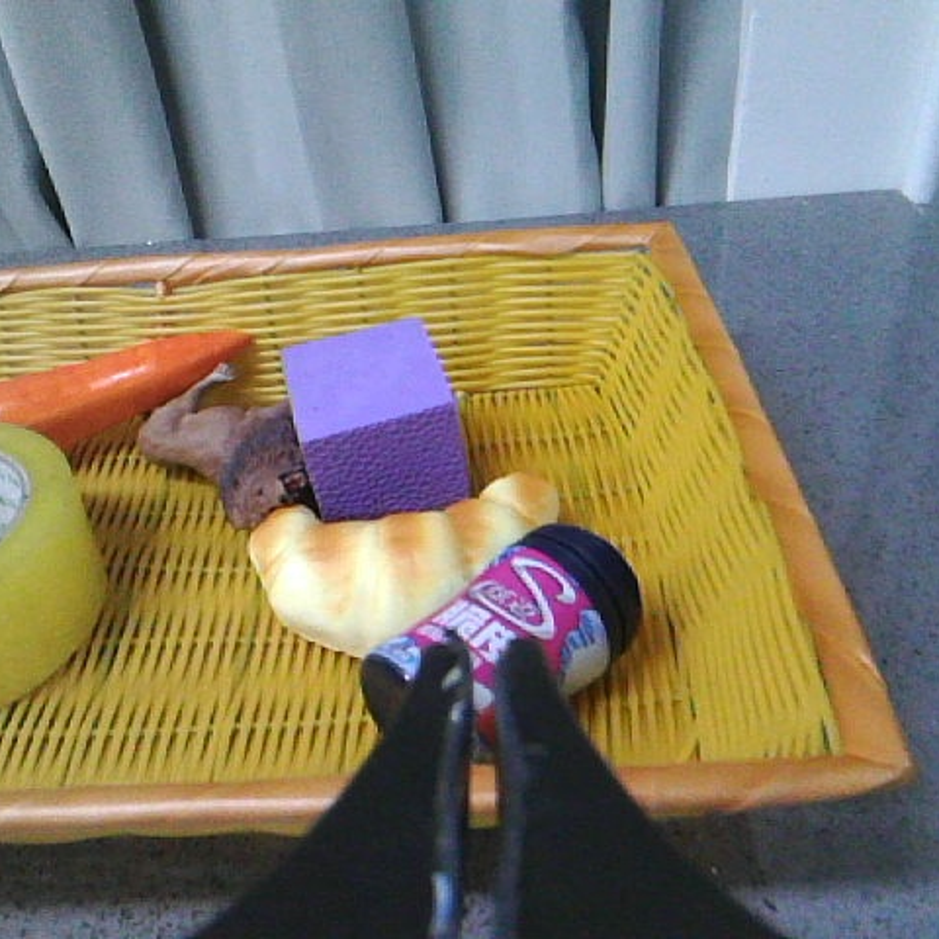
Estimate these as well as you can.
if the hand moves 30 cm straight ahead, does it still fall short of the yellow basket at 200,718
no
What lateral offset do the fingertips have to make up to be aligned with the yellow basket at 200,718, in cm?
8.8 cm left
